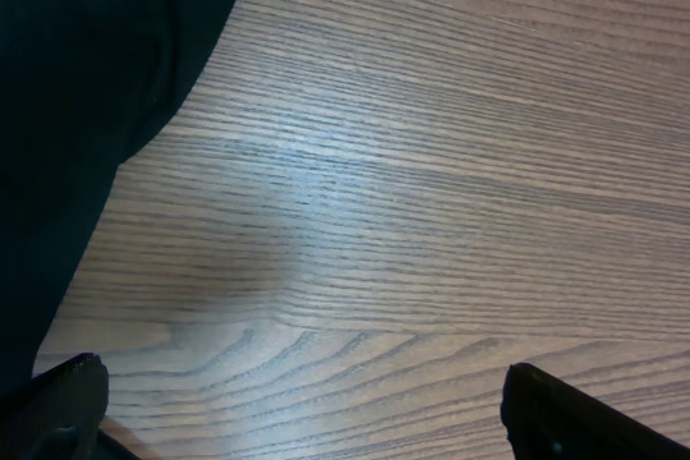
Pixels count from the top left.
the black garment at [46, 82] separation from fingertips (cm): 15
